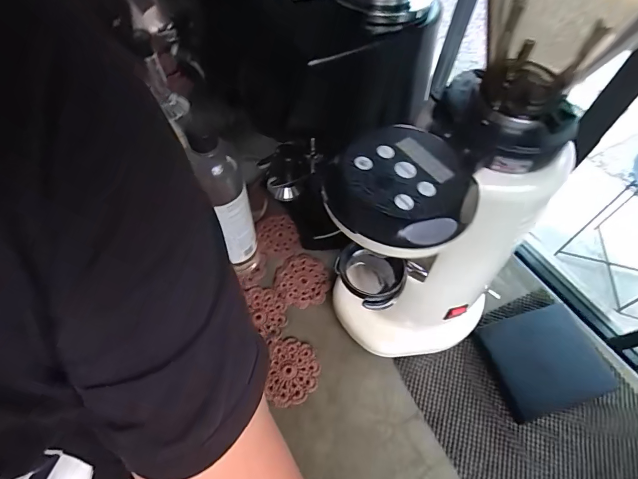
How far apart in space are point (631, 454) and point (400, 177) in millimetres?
524

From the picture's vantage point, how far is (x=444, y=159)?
0.289m

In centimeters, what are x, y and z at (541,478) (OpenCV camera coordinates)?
(27.9, 29.9, 47.7)

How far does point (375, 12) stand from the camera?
402 mm

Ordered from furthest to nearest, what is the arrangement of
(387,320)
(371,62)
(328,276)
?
(328,276) > (387,320) > (371,62)

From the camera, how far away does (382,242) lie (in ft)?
0.867

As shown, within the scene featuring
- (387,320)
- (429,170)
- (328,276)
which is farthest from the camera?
(328,276)

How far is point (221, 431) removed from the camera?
221 millimetres

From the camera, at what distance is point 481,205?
1.096ft

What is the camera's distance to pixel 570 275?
163.9 centimetres

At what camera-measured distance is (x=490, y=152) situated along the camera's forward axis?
297 mm

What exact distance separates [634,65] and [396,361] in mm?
1097

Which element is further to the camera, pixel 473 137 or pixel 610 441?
pixel 610 441

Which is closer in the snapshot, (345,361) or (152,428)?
(152,428)

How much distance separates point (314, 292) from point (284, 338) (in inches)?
3.31

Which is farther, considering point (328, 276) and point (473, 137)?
point (328, 276)

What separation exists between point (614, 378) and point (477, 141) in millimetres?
462

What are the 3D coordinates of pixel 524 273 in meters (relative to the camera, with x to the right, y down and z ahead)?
(0.330, 0.055, 0.611)

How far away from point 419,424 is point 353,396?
9.2 cm

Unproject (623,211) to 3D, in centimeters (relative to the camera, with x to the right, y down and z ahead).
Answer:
(136.8, -12.5, 170.7)

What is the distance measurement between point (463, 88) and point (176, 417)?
329 millimetres

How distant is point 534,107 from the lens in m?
0.290

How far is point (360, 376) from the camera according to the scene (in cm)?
53.1
